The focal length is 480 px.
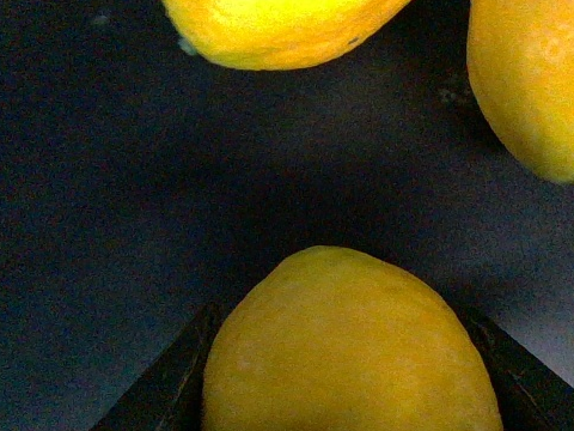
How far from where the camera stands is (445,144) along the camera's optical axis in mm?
124

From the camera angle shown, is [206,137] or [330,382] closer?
[330,382]

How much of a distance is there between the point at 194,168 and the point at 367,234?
5.2 cm

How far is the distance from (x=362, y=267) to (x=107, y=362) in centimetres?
8.9

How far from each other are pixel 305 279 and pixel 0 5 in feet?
0.471

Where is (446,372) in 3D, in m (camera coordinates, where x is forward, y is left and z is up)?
(0.069, -0.024, -0.023)

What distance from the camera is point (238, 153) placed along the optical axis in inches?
5.29

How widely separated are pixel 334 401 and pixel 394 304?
19mm

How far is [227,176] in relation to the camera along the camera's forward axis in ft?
0.441

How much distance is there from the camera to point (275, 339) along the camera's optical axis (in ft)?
0.239

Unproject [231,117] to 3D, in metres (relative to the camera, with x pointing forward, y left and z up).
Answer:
(0.136, 0.016, 0.028)

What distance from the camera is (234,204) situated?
13.3 cm

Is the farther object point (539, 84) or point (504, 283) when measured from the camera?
point (504, 283)

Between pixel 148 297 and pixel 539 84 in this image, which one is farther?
pixel 148 297

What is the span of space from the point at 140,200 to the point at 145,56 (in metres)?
0.043

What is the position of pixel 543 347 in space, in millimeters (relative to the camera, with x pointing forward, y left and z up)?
(114, -63, -32)

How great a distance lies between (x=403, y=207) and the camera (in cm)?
12.4

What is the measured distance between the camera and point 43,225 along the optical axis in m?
0.144

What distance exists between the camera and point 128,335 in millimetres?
136

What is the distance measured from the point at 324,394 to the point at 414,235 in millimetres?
66

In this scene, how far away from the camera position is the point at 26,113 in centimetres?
14.9
